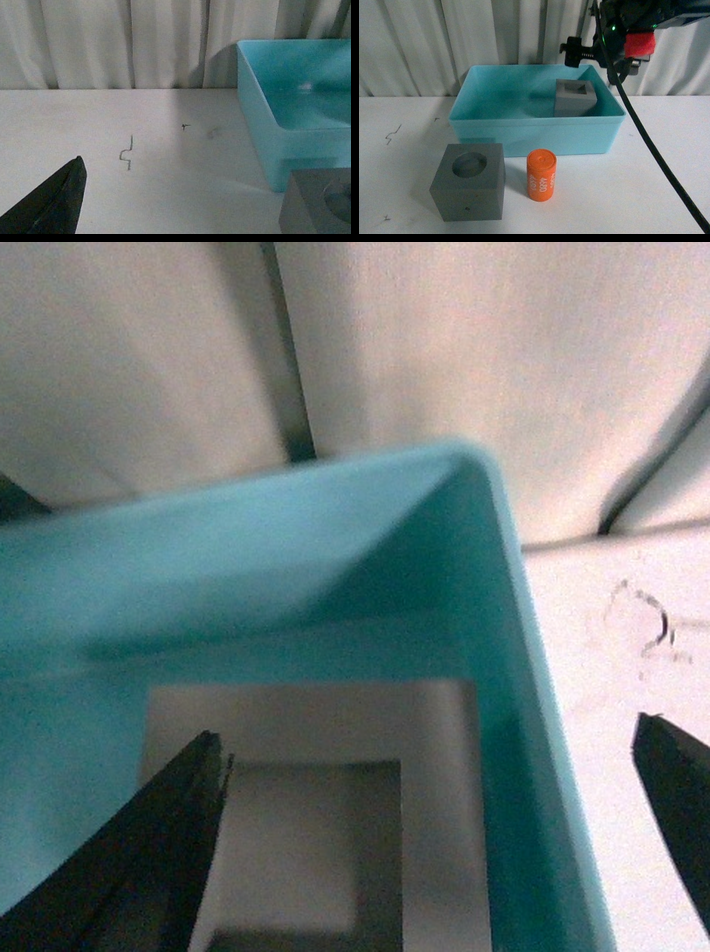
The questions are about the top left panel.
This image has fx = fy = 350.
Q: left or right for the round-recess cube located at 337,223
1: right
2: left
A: 1
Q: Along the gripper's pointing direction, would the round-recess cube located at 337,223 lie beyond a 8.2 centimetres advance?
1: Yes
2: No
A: 1
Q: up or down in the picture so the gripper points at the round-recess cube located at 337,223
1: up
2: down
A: 2
